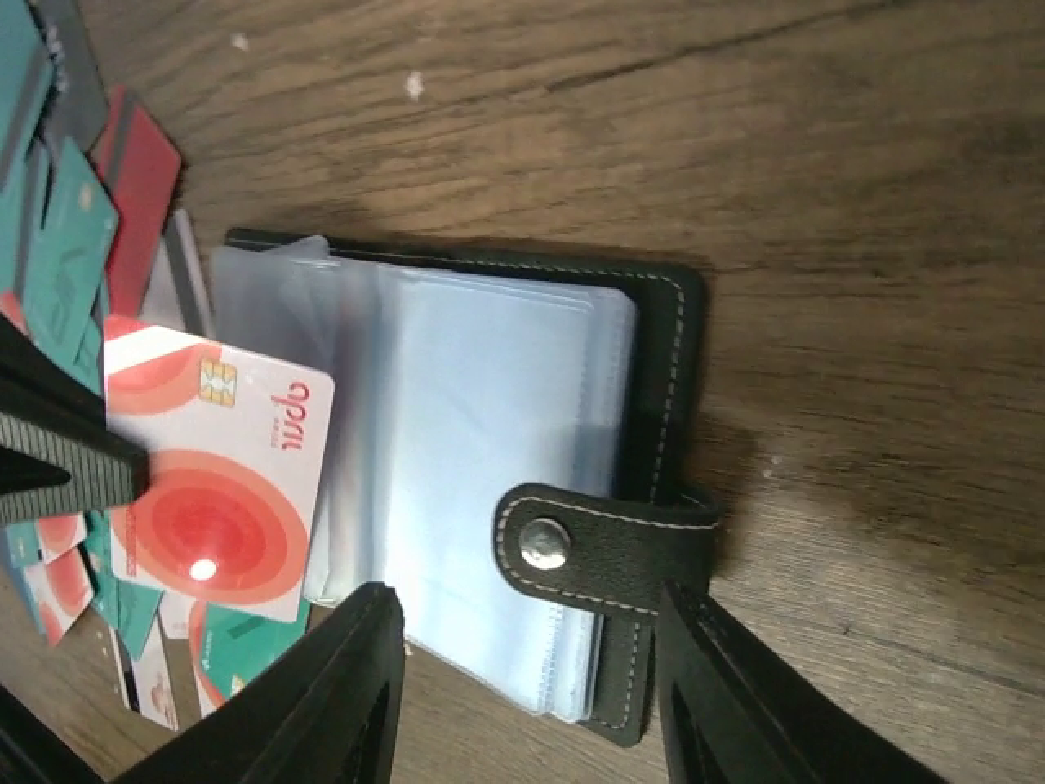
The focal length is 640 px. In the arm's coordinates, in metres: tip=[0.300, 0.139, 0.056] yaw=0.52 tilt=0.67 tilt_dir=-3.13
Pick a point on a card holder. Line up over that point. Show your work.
Card holder: at (644, 538)
Going straight down, the gripper lands at: (598, 574)
Error right in the picture ≈ 0.008 m
Error up in the picture ≈ 0.007 m
Picture right, in the arm's axes = (cos(yaw), sin(yaw)) = (cos(0.52), sin(0.52)) = (0.868, 0.497)
Picture up, in the arm's axes = (-sin(yaw), cos(yaw)) = (-0.497, 0.868)
Move = error right × picture right + error up × picture up = 0.008 × (0.868, 0.497) + 0.007 × (-0.497, 0.868) = (0.003, 0.010) m
Target = tip + move = (0.300, 0.139) + (0.003, 0.010) = (0.303, 0.149) m
Length of the move = √(0.003² + 0.010²) = 0.010 m
Already lined up (within 0.02 m)? 0.010 < 0.02, so yes
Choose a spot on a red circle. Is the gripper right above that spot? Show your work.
Red circle: at (213, 510)
Going straight down, the gripper lands at: (598, 574)
Error right in the picture ≈ -0.105 m
Error up in the picture ≈ -0.004 m
Picture right, in the arm's axes = (cos(yaw), sin(yaw)) = (cos(0.52), sin(0.52)) = (0.868, 0.497)
Picture up, in the arm's axes = (-sin(yaw), cos(yaw)) = (-0.497, 0.868)
Move = error right × picture right + error up × picture up = -0.105 × (0.868, 0.497) + (-0.004) × (-0.497, 0.868) = (-0.089, -0.056) m
Target = tip + move = (0.300, 0.139) + (-0.089, -0.056) = (0.211, 0.083) m
Length of the move = √((-0.089)² + (-0.056)²) = 0.105 m
Lined up (within 0.02 m)? 0.105 ≥ 0.02, so no
